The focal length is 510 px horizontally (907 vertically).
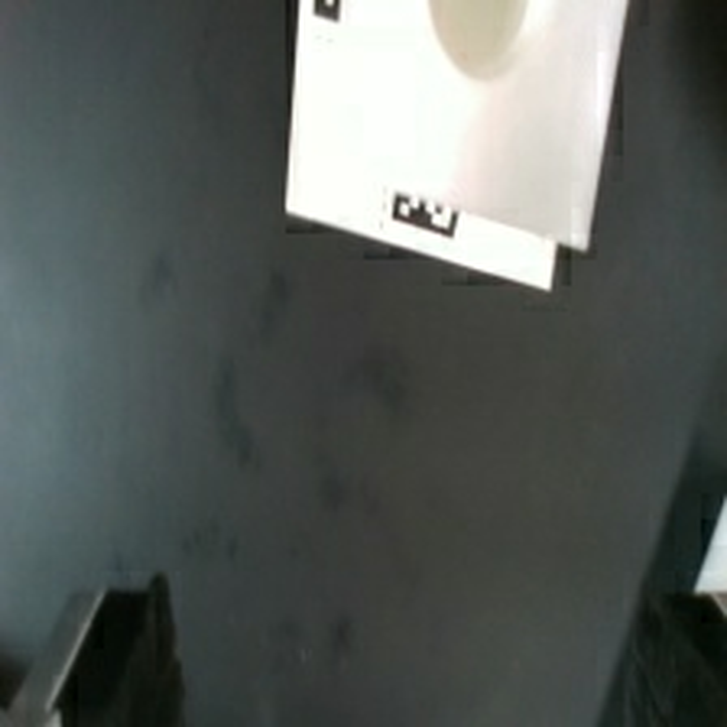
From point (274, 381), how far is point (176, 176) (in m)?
0.049

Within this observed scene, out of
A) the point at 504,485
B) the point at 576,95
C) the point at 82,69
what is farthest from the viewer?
the point at 504,485

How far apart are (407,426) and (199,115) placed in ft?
0.298

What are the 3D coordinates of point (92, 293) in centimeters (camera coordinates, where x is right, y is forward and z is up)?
(-9.3, 17.4, 1.2)

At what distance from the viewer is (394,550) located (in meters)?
0.190

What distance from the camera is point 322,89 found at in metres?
0.159

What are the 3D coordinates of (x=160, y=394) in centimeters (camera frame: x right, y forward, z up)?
(-7.3, 18.0, -0.7)

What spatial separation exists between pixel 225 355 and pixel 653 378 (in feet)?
0.489

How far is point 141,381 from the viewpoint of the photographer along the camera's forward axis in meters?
0.179

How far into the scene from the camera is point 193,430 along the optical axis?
0.597 ft

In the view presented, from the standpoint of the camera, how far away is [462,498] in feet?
0.612

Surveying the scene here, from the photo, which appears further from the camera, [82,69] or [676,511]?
[676,511]

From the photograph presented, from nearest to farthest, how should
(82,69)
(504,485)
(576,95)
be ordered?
(576,95)
(82,69)
(504,485)

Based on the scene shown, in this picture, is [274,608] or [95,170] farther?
[274,608]

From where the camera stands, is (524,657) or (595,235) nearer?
(595,235)

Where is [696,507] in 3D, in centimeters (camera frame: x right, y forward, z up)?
(11.9, 18.7, -3.1)

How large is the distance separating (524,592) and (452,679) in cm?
3.4

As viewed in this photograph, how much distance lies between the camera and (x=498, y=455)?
18.4cm

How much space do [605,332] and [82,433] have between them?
183 millimetres

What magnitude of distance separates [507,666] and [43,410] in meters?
0.178

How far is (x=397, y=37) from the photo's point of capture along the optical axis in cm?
10.1

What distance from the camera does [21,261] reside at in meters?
0.172

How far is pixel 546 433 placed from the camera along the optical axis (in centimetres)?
18.3
